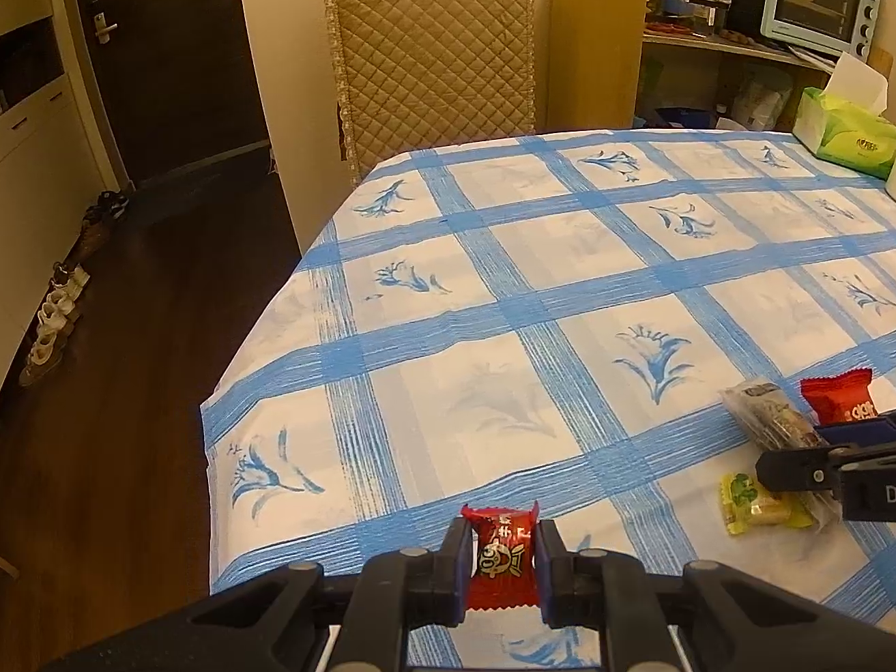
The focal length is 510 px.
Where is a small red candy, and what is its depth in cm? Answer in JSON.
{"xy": [501, 561], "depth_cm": 14.0}
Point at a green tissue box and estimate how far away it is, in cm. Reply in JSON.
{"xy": [853, 138], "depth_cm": 48.0}
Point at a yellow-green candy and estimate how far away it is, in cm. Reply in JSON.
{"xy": [757, 514], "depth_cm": 21.3}
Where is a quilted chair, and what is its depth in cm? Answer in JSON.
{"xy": [437, 63], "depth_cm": 87.2}
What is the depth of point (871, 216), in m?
0.43
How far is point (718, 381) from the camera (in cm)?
27.5
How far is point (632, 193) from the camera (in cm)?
41.0
